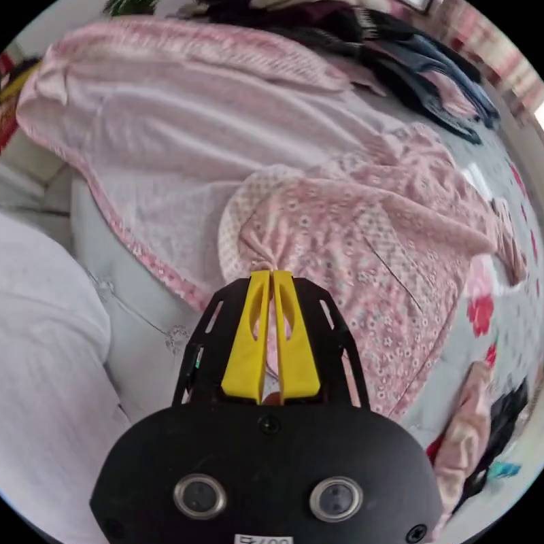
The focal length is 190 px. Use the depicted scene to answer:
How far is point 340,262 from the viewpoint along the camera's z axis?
0.208 metres

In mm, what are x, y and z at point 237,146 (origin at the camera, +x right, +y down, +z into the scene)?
(-43, -162, 216)

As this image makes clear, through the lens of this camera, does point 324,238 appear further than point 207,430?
Yes

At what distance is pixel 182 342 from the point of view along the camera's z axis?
0.189 m

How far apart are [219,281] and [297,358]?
149 millimetres

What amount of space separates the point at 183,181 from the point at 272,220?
12.3 centimetres

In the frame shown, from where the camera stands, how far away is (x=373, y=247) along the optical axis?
0.691 feet

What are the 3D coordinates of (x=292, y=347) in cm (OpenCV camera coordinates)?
(0.8, 3.0, 7.2)

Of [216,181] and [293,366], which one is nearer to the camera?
[293,366]

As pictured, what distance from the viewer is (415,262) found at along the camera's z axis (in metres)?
0.214

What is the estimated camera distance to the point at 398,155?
0.222 metres

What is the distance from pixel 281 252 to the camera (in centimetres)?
20.4

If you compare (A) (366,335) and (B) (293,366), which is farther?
(A) (366,335)

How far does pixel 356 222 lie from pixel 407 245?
0.082m

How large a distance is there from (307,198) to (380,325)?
0.551 feet

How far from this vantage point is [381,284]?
0.207 metres

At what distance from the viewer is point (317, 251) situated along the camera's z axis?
0.208m

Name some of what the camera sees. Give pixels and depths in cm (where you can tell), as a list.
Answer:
- jacket (316,216): 20.7 cm
- bed (517,216)
